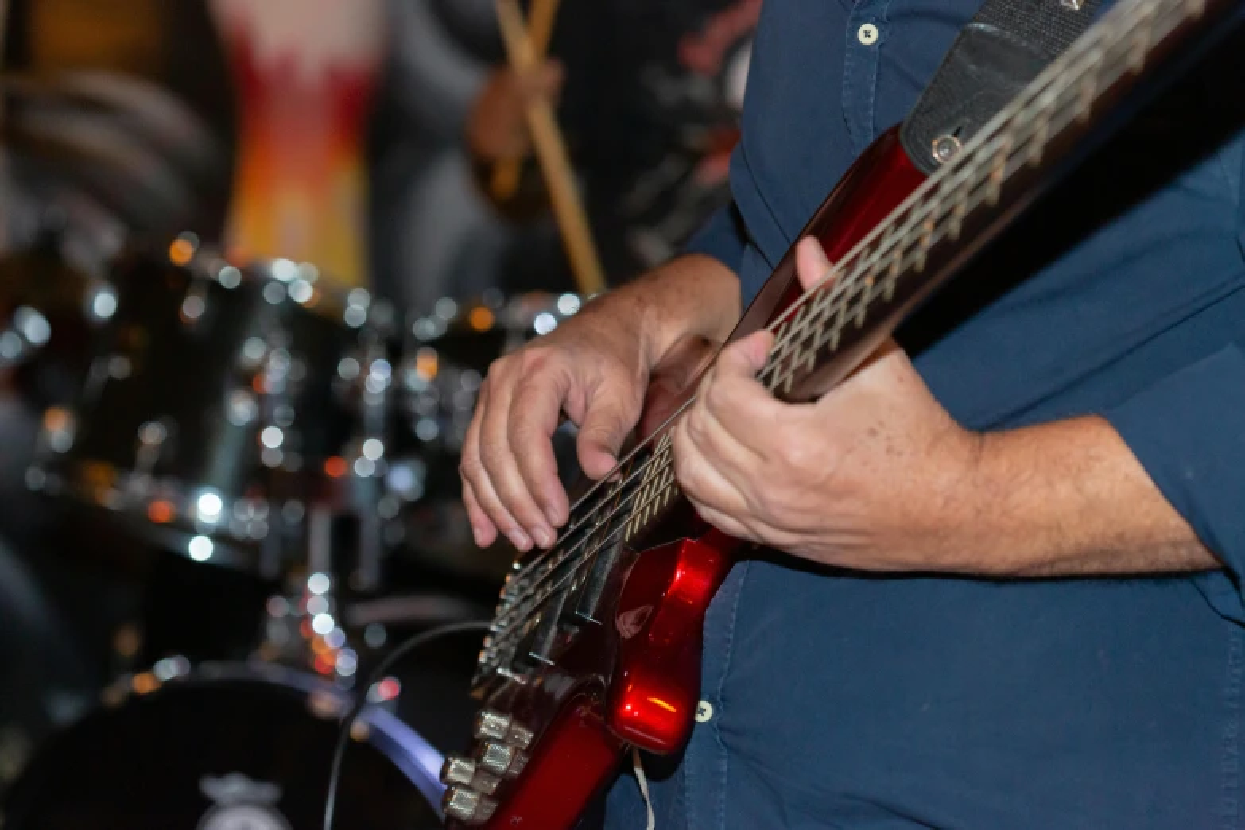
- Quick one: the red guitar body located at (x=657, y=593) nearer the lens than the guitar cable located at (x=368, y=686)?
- yes
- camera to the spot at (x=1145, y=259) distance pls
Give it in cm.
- That's 90.7 centimeters.
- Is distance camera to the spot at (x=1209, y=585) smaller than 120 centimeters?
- yes
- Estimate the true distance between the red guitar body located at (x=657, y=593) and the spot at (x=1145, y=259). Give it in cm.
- That's roughly 27.8 centimeters.
